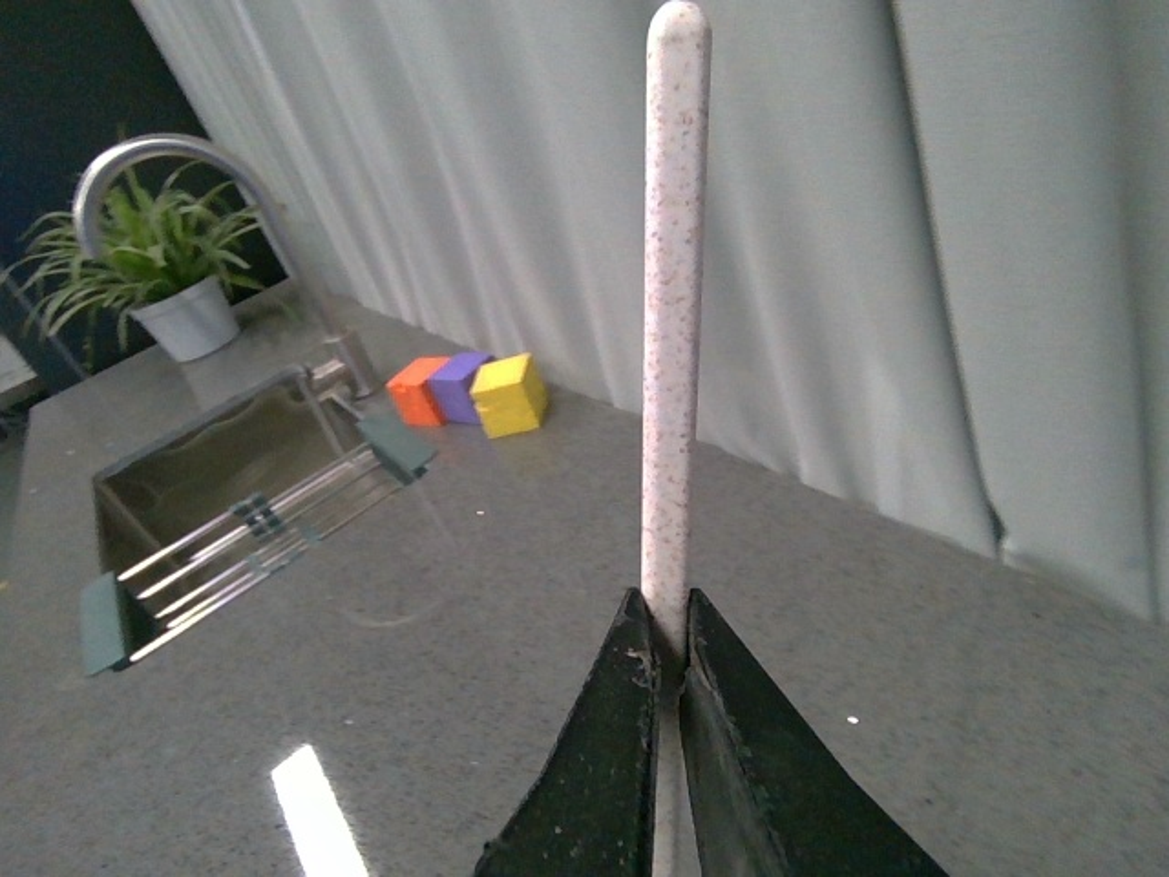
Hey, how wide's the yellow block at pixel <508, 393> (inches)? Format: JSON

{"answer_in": 3.1}

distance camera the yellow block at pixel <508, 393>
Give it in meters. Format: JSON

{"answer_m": 0.762}

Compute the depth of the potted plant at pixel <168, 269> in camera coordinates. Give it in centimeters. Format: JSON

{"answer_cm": 135.9}

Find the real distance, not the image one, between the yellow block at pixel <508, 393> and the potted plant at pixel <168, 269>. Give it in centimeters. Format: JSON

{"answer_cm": 96.4}

